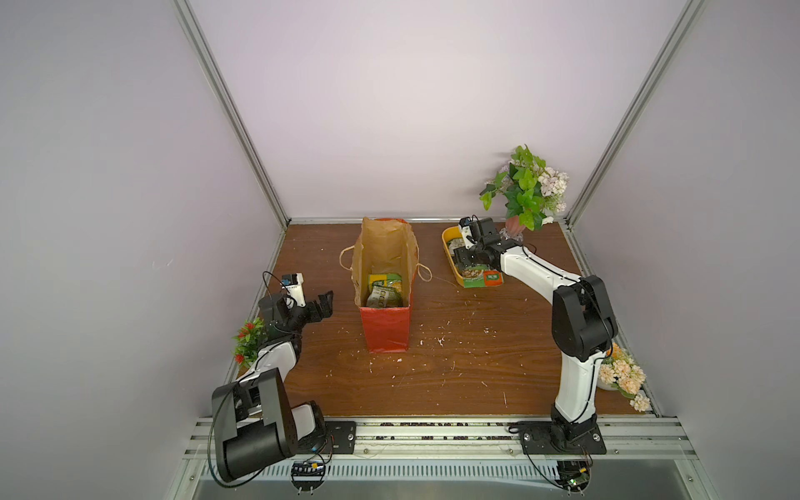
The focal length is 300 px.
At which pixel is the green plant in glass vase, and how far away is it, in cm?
(526, 183), 88.8 cm
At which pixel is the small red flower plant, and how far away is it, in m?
(251, 336), 0.757 m
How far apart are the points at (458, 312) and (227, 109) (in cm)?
93.2
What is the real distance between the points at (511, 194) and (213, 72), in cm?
89.2
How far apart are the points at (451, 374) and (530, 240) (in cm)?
60.3
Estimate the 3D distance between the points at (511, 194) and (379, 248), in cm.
44.4
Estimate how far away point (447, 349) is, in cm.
90.0
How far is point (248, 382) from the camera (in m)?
0.469
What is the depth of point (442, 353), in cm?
88.9
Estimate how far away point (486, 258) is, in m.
0.733
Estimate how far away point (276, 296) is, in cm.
71.8
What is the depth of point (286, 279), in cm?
78.3
